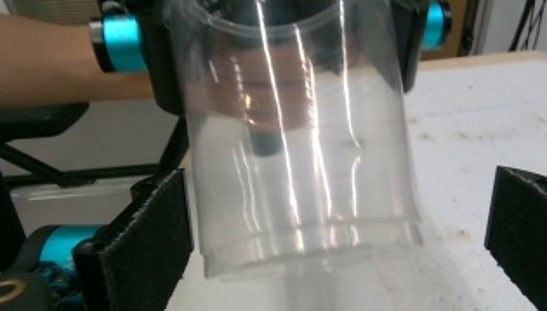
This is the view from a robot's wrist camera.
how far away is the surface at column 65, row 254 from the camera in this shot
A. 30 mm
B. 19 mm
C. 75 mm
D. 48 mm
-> C. 75 mm
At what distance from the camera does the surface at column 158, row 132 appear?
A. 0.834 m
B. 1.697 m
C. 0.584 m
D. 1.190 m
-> B. 1.697 m
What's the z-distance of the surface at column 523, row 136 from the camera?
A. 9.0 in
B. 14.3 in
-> B. 14.3 in
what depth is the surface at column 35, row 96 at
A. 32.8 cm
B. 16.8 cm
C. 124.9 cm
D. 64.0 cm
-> A. 32.8 cm
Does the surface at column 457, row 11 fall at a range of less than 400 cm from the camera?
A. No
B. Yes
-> B. Yes
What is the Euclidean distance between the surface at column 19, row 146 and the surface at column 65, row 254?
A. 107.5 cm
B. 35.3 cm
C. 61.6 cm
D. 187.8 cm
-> D. 187.8 cm
